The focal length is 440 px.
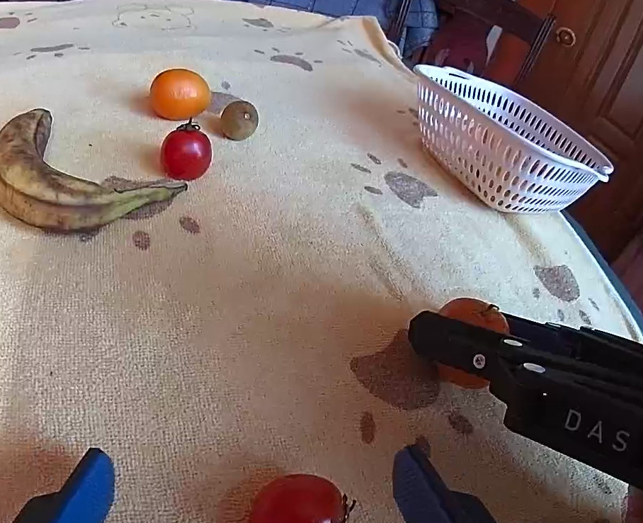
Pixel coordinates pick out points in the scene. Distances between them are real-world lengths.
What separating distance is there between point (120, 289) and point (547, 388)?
0.160 metres

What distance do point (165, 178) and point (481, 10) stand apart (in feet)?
3.723

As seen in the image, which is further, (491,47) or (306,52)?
(491,47)

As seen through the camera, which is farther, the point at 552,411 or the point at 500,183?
the point at 500,183

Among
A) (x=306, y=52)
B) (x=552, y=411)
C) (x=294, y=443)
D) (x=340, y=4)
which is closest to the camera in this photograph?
(x=552, y=411)

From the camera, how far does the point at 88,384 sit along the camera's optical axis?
13.2 cm

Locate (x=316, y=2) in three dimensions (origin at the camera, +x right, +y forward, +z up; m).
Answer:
(0.015, 1.146, 0.780)

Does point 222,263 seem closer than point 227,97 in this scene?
Yes

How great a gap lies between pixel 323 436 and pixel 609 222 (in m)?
1.688

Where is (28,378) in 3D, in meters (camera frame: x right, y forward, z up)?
(-0.102, 0.124, -0.038)

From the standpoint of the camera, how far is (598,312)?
291 millimetres

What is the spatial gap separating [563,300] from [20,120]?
37.2cm

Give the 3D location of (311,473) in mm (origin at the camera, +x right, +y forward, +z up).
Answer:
(-2, 137, -72)

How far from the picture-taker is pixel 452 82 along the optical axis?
0.388 meters

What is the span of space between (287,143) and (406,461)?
247 millimetres

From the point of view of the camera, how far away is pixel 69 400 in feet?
0.409

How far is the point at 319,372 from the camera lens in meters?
0.170

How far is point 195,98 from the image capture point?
27.3cm

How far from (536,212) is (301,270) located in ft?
0.772

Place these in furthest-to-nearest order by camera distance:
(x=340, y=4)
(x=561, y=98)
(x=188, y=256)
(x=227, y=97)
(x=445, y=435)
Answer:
1. (x=561, y=98)
2. (x=340, y=4)
3. (x=227, y=97)
4. (x=188, y=256)
5. (x=445, y=435)

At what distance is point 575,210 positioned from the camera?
1.461m

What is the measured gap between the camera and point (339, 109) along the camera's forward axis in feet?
1.252

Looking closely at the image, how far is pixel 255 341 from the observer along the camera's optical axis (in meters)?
0.170
